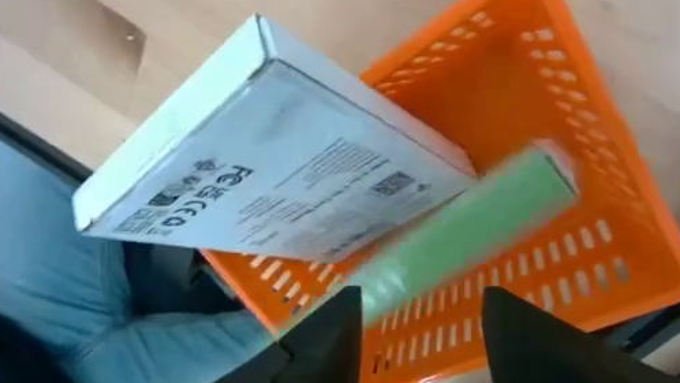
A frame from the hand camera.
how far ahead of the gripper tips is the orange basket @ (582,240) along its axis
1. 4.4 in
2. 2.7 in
2. 2.7 in
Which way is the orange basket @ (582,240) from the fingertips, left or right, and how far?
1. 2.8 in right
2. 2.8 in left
1. 2.8 in right
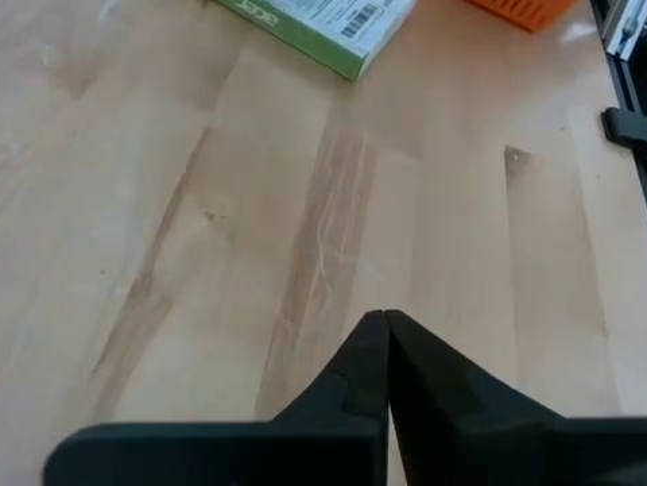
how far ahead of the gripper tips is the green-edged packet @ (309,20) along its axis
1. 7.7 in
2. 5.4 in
2. 5.4 in
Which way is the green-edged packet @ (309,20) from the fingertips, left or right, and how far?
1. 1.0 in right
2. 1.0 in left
2. 1.0 in left
